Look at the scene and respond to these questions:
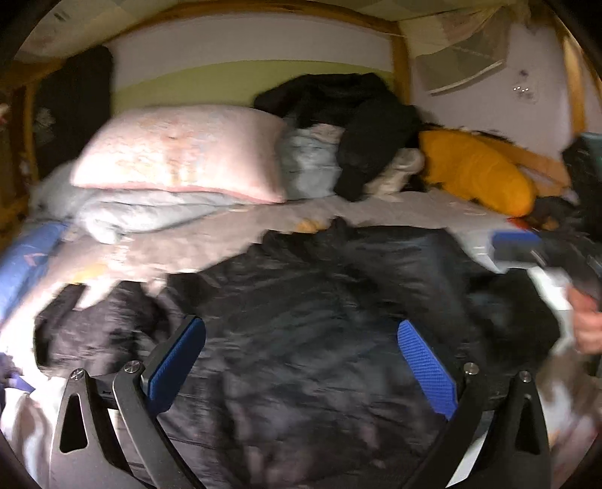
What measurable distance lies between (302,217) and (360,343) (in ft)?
1.252

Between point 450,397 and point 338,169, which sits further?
point 338,169

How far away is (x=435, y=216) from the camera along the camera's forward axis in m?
0.534

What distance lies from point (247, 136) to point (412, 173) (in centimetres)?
57.4

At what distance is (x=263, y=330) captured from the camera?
0.259 meters

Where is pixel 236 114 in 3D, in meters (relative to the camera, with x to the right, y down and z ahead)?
(-0.185, -0.405, 0.592)

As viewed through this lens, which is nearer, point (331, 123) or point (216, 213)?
point (216, 213)

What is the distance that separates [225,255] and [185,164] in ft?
0.988

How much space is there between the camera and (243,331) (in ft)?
0.845

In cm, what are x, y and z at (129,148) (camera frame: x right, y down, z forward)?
(-46.5, -28.0, 47.0)

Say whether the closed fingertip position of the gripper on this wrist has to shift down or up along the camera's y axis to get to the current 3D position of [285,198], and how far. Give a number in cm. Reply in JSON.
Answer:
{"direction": "up", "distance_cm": 16.8}

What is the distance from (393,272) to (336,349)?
0.522 ft

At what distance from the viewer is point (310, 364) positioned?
0.218 meters

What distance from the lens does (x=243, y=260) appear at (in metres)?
0.379

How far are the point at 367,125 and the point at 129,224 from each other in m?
0.777

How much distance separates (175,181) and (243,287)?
41.2 centimetres

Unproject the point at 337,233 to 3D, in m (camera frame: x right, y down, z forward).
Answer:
(0.068, -0.029, 0.404)

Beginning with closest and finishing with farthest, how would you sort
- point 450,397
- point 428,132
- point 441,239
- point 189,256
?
1. point 450,397
2. point 441,239
3. point 189,256
4. point 428,132

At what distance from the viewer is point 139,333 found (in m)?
0.227

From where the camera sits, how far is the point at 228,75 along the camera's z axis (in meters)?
0.748

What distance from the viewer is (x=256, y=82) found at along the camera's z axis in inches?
31.60

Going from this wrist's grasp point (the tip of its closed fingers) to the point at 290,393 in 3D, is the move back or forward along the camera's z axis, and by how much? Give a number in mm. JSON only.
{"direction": "forward", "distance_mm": 60}

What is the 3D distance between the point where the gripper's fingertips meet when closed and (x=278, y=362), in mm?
129

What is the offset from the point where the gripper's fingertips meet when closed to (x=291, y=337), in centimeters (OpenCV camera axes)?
(-0.8, 6.4, 12.1)

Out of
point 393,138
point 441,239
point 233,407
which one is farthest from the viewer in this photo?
point 393,138

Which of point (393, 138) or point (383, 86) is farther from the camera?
point (383, 86)

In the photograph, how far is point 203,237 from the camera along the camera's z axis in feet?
1.670
